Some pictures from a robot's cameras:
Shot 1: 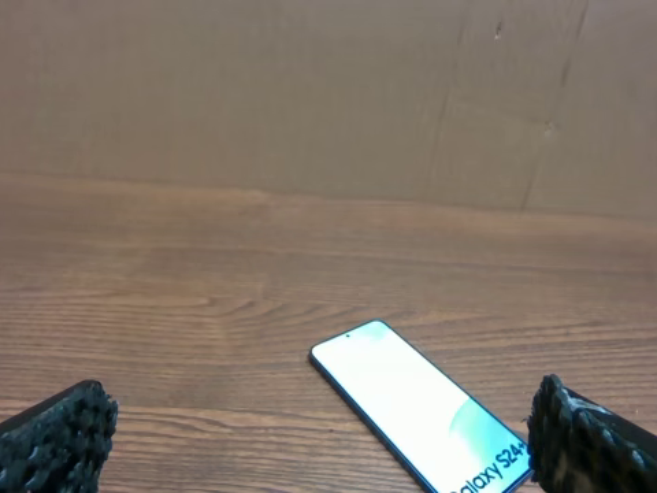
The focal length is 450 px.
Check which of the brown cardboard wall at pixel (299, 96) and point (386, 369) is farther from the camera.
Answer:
the brown cardboard wall at pixel (299, 96)
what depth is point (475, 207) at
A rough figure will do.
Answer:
64cm
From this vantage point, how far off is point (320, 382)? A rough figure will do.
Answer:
32cm
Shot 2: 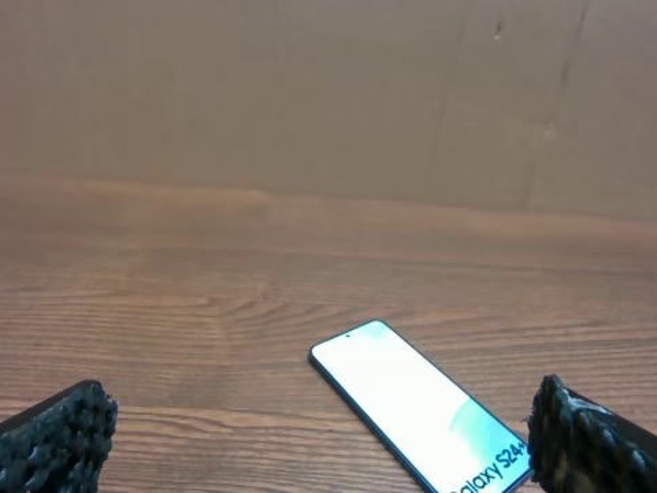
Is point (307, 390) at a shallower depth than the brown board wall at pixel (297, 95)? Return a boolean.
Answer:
true
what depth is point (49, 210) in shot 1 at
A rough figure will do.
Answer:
52cm
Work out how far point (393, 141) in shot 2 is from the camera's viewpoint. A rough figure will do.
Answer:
60cm
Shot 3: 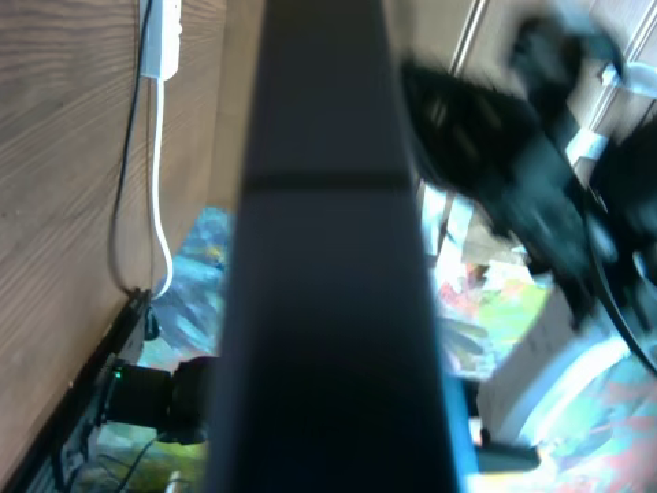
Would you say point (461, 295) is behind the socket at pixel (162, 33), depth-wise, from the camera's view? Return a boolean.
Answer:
true
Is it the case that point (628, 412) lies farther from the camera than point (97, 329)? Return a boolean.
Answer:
true
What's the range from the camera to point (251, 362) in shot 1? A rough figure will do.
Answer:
34cm
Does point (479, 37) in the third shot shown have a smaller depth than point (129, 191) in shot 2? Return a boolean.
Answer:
false
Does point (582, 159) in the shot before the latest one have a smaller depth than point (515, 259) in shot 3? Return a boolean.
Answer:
true
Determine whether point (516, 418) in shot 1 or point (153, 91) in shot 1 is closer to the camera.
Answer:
point (516, 418) in shot 1
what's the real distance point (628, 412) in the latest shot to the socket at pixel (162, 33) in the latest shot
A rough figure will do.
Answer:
161cm
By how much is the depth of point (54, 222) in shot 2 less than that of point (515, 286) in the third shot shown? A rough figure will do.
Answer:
63cm
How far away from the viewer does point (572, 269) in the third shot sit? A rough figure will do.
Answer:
31cm
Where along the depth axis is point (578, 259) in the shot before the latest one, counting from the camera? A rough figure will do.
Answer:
52cm
